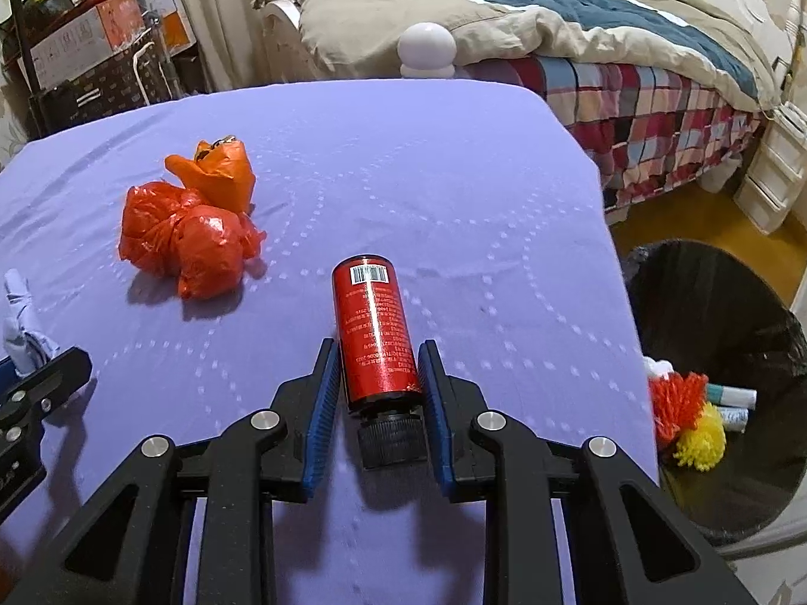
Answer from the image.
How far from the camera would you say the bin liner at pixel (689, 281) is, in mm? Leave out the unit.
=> 262
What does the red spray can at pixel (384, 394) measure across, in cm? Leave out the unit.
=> 2.1
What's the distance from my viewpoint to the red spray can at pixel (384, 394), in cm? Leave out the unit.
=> 9.7
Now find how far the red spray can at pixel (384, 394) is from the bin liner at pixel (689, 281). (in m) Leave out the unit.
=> 0.340
